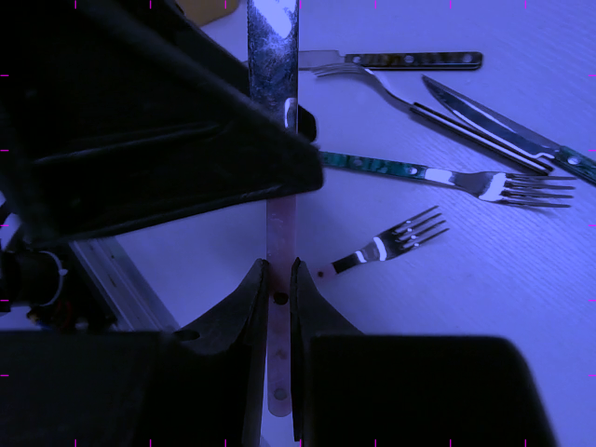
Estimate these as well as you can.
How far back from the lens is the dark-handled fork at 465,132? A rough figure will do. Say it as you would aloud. two hundred eighty-eight millimetres
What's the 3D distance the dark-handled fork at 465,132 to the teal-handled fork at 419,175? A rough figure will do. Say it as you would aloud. forty-nine millimetres
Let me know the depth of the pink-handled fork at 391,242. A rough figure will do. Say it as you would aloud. three hundred six millimetres
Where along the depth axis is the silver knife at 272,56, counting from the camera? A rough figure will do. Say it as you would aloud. one hundred twenty-seven millimetres
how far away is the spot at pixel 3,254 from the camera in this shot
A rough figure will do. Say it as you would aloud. three hundred eighty-six millimetres
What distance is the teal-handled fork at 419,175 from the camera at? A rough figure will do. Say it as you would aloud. two hundred ninety-six millimetres
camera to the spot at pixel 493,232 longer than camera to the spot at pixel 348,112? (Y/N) N
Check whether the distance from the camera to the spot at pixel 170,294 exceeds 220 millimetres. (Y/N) Y
